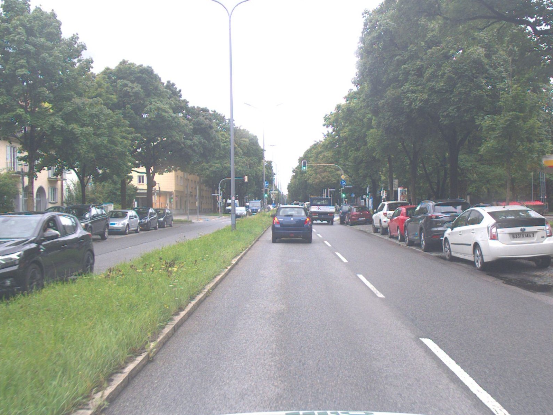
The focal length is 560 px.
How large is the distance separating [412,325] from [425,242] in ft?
40.8

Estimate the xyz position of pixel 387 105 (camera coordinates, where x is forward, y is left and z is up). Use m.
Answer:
(23.57, -4.74, 4.13)

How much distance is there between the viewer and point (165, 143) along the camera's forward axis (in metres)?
47.9

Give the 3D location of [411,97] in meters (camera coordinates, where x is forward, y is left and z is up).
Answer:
(21.99, -5.38, 4.19)

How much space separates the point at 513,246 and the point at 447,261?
3234 millimetres

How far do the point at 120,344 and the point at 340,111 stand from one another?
1758 inches

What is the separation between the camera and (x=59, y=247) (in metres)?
10.4

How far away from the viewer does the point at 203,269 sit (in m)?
10.6

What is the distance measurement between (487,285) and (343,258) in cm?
585

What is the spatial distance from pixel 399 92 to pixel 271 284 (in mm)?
14611

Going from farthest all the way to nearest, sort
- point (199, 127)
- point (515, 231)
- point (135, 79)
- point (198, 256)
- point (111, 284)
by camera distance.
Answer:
point (199, 127) > point (135, 79) > point (515, 231) > point (198, 256) > point (111, 284)

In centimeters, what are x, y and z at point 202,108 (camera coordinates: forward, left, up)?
(5193, 684, 870)

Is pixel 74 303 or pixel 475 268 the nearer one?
pixel 74 303

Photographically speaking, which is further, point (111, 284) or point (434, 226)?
point (434, 226)

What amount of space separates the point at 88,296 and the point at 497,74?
62.3 feet

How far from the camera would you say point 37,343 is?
4684mm

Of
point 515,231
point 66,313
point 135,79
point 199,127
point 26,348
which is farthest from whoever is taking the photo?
point 199,127

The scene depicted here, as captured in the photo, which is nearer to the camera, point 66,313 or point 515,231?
point 66,313

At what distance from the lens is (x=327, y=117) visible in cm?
4991

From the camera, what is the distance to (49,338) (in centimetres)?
444

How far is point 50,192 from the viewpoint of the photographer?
54.7 m

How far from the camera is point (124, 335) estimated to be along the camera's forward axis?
5204 millimetres

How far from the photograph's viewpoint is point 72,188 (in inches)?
2374
